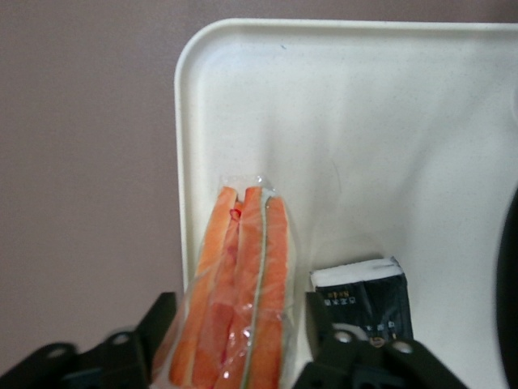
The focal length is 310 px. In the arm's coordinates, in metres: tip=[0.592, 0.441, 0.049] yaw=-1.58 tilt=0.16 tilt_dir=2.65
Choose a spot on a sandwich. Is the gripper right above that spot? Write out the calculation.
Sandwich: pixel (243, 284)
Where the gripper would land: (242, 302)
Error right in the image ≈ 0.002 m
Error up in the image ≈ 0.016 m
Image right, in the arm's axes = (cos(yaw), sin(yaw)) = (cos(-1.58), sin(-1.58)) = (-0.009, -1.000)
Image up, in the arm's axes = (-sin(yaw), cos(yaw)) = (1.000, -0.009)
Move = error right · image right + error up · image up = 0.002 · (-0.009, -1.000) + 0.016 · (1.000, -0.009) = (0.016, -0.002) m
Target = tip + move = (0.592, 0.441) + (0.016, -0.002) = (0.608, 0.439) m
Length of the move = √(0.016² + (-0.002)²) = 0.016 m
Lined up (within 0.02 m)? 0.016 < 0.02, so yes
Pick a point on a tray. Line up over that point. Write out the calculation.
Tray: pixel (364, 121)
Where the gripper would land: (242, 302)
Error right in the image ≈ 0.066 m
Error up in the image ≈ 0.085 m
Image right, in the arm's axes = (cos(yaw), sin(yaw)) = (cos(-1.58), sin(-1.58)) = (-0.009, -1.000)
Image up, in the arm's axes = (-sin(yaw), cos(yaw)) = (1.000, -0.009)
Move = error right · image right + error up · image up = 0.066 · (-0.009, -1.000) + 0.085 · (1.000, -0.009) = (0.084, -0.067) m
Target = tip + move = (0.592, 0.441) + (0.084, -0.067) = (0.676, 0.374) m
Length of the move = √(0.084² + (-0.067)²) = 0.107 m
Lined up before the move (within 0.02 m)? 0.107 ≥ 0.02, so no
